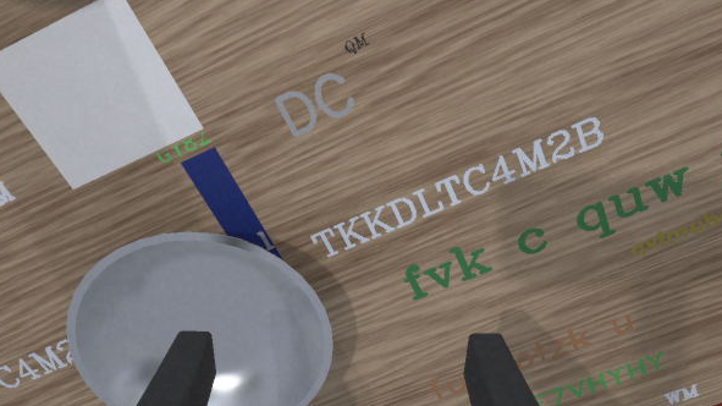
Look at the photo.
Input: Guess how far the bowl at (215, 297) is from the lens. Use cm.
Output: It's about 22.1 cm away.
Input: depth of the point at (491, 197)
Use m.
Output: Roughly 0.212 m from the viewpoint.
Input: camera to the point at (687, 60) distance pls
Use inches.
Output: 7.6 in from the camera.
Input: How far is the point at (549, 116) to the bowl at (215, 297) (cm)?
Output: Just about 13.9 cm.
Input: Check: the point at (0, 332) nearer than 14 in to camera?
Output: Yep.
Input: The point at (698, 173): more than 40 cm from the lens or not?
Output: Nope.
